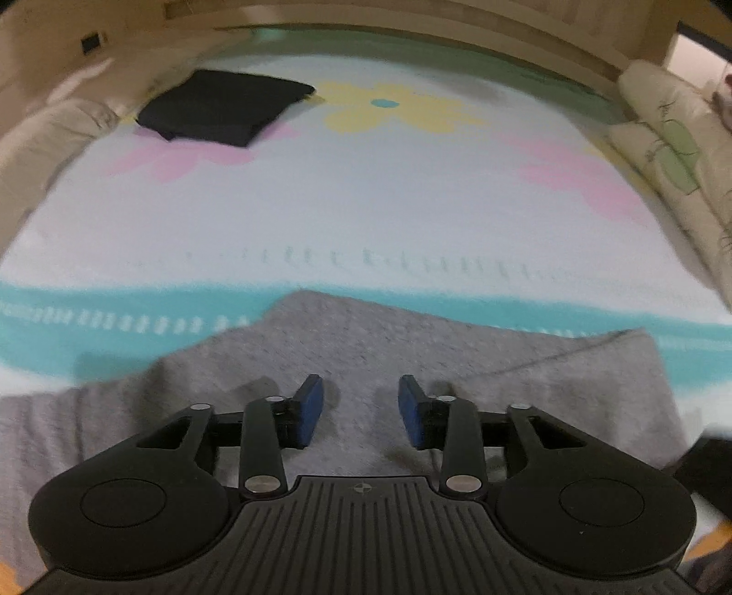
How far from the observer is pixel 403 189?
1.375 ft

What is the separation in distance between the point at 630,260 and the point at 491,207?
9.96 inches

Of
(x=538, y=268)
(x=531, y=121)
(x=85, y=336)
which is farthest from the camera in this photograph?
(x=531, y=121)

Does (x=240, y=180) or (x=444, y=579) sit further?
(x=240, y=180)

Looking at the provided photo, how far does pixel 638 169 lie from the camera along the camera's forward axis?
1.763 feet

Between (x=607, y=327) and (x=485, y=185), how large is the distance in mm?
260

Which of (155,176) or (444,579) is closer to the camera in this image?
(444,579)

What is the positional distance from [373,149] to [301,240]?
8.65 inches

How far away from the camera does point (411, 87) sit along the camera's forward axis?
2.154 ft

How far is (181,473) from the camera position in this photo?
6.0cm

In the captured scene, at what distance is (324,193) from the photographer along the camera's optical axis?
0.397 meters

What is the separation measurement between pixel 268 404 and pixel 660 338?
1.606 ft

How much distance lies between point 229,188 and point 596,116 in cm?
116.5

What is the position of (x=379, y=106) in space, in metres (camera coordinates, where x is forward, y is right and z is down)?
(0.570, 0.022, -0.388)

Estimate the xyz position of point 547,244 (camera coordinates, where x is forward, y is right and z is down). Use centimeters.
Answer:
(39.8, 23.5, -8.6)

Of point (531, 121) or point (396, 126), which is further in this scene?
point (531, 121)

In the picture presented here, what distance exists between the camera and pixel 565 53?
2.613 ft

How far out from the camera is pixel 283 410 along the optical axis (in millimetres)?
105

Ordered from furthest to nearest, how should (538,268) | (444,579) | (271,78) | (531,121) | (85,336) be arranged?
(531,121)
(271,78)
(538,268)
(85,336)
(444,579)

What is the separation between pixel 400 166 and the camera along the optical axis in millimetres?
451

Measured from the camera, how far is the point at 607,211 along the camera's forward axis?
48.1 cm

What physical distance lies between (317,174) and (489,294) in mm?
264

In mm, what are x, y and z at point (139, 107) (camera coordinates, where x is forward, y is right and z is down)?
(516, -493, -436)
